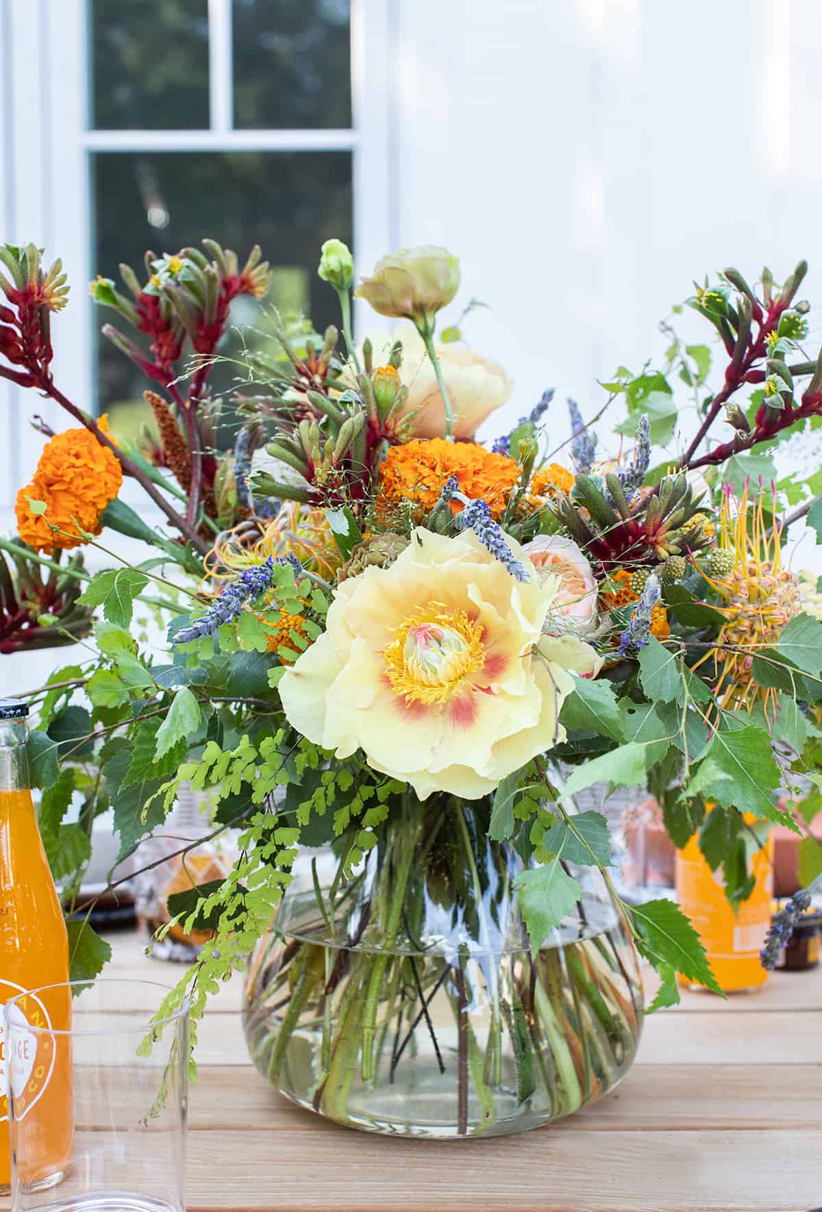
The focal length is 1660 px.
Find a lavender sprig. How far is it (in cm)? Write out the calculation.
Location: (229, 601)
Opposite edges: (175, 642), (273, 563)
Size in the image = √((273 - 175)² + (642 - 563)²) = 126 px
Physical size ≈ 6.1 cm
Distance = focal length · physical size / size in the image = 1660 · 6.1 / 126 = 80.4 cm
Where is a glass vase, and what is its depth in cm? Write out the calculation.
Location: (440, 988)
Opposite edges: (247, 977), (640, 1002)
Size in the image = √((640 - 247)² + (1002 - 977)²) = 394 px
Physical size ≈ 21.7 cm
Distance = focal length · physical size / size in the image = 1660 · 21.7 / 394 = 91.4 cm
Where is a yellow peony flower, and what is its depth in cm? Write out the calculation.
Location: (438, 669)
Opposite edges: (283, 696), (588, 645)
Size in the image = √((588 - 283)² + (696 - 645)²) = 309 px
Physical size ≈ 14.6 cm
Distance = focal length · physical size / size in the image = 1660 · 14.6 / 309 = 78.4 cm
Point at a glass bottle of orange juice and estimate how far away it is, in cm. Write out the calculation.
Location: (720, 917)
Opposite edges: (696, 834), (744, 989)
Size in the image = √((744 - 696)² + (989 - 834)²) = 162 px
Physical size ≈ 11.6 cm
Distance = focal length · physical size / size in the image = 1660 · 11.6 / 162 = 118.9 cm
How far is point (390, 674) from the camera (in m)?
0.789
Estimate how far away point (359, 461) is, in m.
0.829
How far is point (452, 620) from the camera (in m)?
0.788
